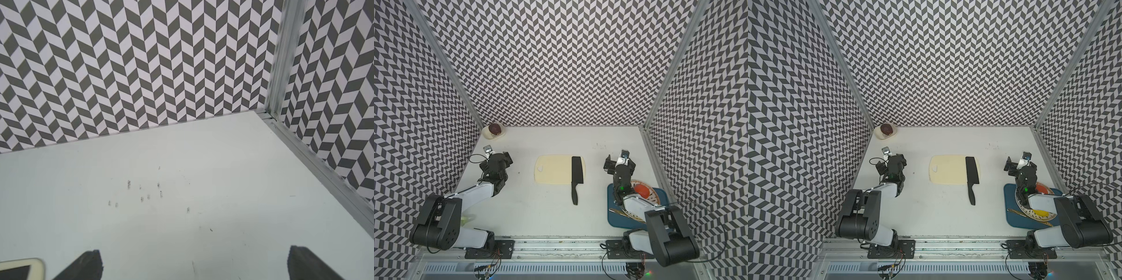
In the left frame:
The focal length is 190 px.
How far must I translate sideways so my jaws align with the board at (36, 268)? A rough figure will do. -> Left 7in.
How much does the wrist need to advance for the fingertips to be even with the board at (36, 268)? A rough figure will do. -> 3in.
